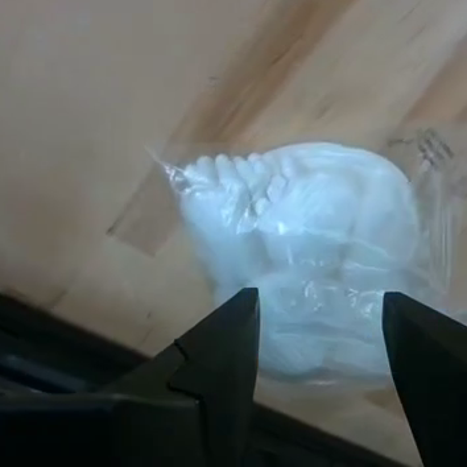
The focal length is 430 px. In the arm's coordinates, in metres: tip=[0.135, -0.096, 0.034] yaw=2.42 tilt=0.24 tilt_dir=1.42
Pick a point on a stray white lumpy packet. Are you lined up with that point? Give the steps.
Stray white lumpy packet: at (308, 228)
Going straight down, the gripper lands at: (309, 263)
Error right in the image ≈ 0.000 m
Error up in the image ≈ 0.011 m
Image right, in the arm's axes = (cos(yaw), sin(yaw)) = (cos(2.42), sin(2.42)) = (-0.751, 0.661)
Image up, in the arm's axes = (-sin(yaw), cos(yaw)) = (-0.661, -0.751)
Move = error right × image right + error up × image up = 0.000 × (-0.751, 0.661) + 0.011 × (-0.661, -0.751) = (-0.007, -0.008) m
Goal = tip + move = (0.135, -0.096) + (-0.007, -0.008) = (0.128, -0.104) m
Distance to move = √((-0.007)² + (-0.008)²) = 0.011 m
Lined up (within 0.02 m)? 0.011 < 0.02, so yes
